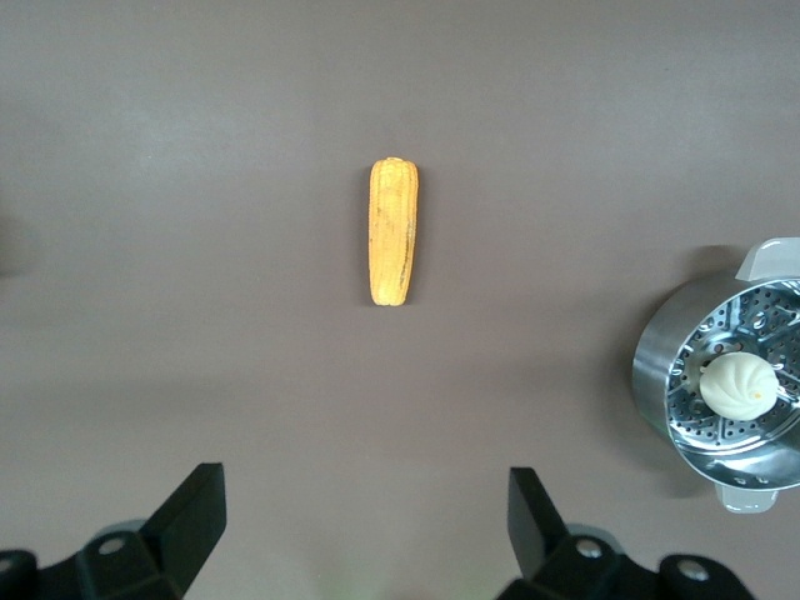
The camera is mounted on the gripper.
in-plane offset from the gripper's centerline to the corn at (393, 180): 0.4 centimeters right and 14.4 centimeters up
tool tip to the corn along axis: 34.4 centimeters
